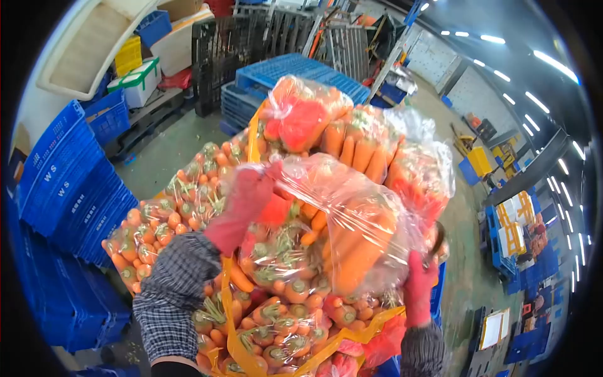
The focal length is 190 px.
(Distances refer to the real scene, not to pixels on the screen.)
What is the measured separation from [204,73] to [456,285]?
377.4cm

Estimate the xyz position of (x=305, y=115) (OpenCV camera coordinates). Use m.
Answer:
(0.011, -0.239, 0.574)

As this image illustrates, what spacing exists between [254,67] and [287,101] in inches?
49.30

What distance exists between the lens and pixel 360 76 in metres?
2.708

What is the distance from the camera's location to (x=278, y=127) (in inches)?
24.32

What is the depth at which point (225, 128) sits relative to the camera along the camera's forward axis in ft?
5.719

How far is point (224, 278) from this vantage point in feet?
1.331

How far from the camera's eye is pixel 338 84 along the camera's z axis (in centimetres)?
170.2

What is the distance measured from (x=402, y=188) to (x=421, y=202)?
0.259ft

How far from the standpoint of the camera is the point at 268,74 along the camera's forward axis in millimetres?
1428

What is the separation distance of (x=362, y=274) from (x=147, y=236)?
0.568m

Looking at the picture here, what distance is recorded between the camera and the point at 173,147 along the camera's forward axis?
1.635 meters

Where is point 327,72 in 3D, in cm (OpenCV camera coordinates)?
(27.5, -132.4, 183.9)

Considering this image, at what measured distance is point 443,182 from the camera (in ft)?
1.659

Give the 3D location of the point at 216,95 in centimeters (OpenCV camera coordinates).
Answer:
(-107.3, -120.3, 202.1)

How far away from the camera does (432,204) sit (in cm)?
49.1

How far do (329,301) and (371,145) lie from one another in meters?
0.526
